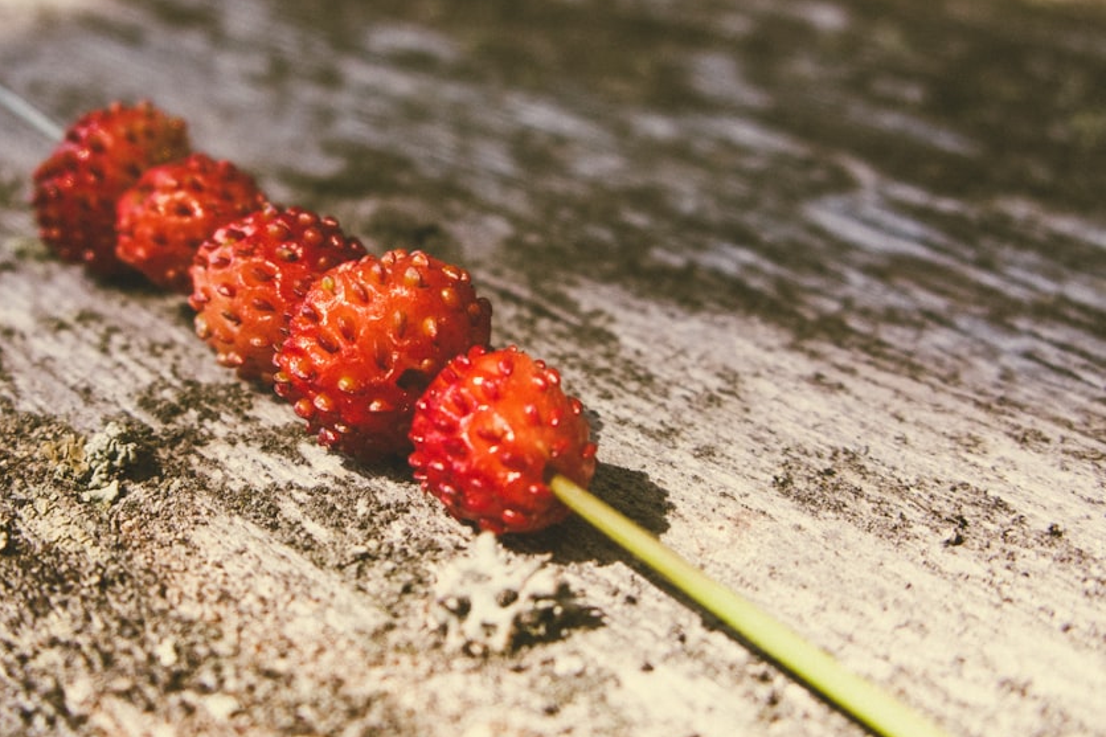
what depth is the wild strawberry seen at (376, 346) at
I need it in inches. Roughly is fine. Answer in JSON.
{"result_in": 3}
